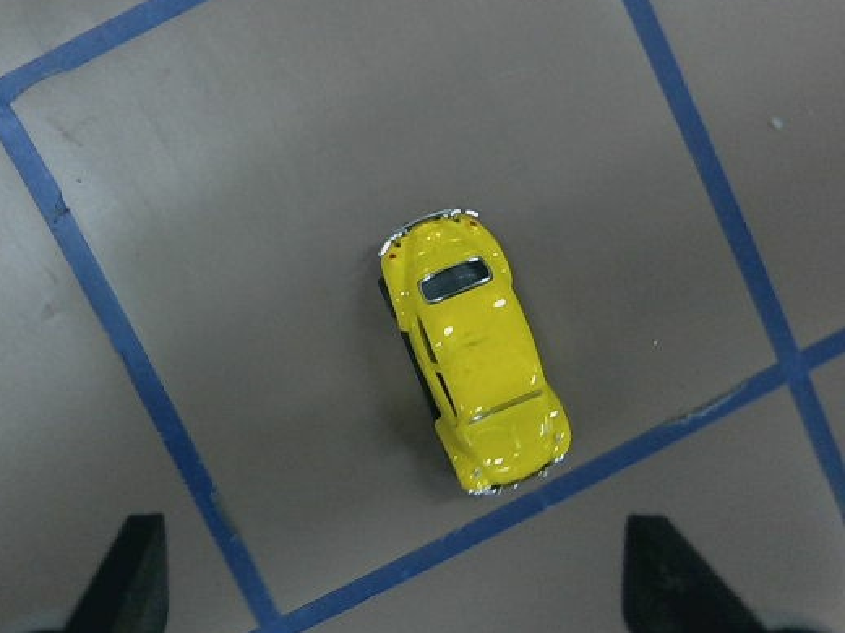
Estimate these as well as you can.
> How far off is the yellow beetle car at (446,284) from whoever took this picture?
10.4 in
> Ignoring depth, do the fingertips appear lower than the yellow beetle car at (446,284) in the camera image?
yes
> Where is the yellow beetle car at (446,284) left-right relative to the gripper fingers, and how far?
1.1 in right
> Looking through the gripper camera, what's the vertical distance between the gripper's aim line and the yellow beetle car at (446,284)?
1.5 in up
